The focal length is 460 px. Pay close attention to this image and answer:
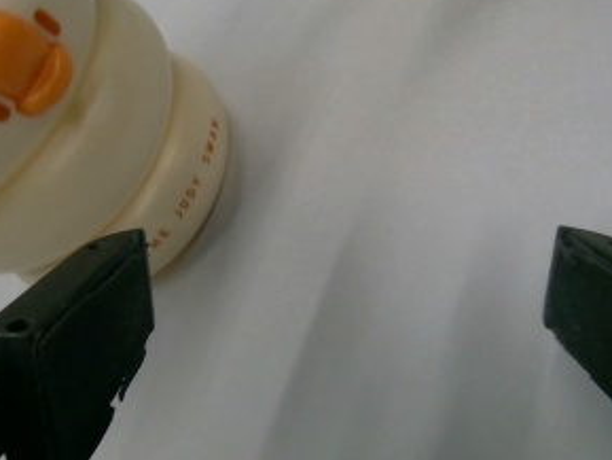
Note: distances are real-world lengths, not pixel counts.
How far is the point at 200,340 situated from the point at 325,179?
0.069 m

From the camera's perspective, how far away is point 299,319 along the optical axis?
0.471 feet

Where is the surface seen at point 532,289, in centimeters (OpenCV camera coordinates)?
(5.9, 1.5, 12.0)

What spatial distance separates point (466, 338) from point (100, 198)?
0.106 m

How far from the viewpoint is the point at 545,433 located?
0.355 ft

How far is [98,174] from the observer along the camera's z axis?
12.3cm

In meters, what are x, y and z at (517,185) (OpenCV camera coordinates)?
(0.060, -0.013, 0.131)

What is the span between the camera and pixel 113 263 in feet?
0.260

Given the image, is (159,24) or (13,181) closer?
(13,181)

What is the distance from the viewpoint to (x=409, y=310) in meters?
0.131

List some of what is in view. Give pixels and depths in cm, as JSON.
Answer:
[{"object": "holder", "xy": [45, 117], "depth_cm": 10.5}]

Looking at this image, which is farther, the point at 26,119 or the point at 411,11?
the point at 411,11

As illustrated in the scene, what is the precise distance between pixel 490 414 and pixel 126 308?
0.090 metres

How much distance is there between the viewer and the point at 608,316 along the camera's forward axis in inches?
3.00

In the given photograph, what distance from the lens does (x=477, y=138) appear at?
141mm

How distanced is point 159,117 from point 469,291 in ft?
0.333

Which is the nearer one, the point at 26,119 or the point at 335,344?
the point at 26,119

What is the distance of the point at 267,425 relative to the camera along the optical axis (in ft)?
0.445
